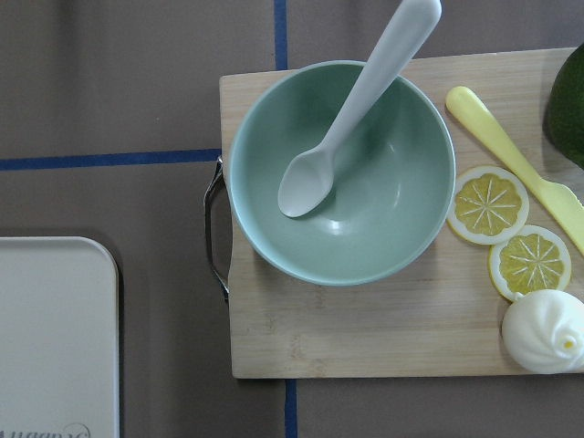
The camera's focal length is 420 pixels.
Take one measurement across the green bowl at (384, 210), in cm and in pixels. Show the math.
Physical size ≈ 13.6 cm
Edges: (341, 61), (341, 285)
Size in pixels = 285 - 61 = 224 px
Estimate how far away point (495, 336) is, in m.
0.32
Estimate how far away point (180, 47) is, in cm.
35.4
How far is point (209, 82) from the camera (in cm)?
35.2
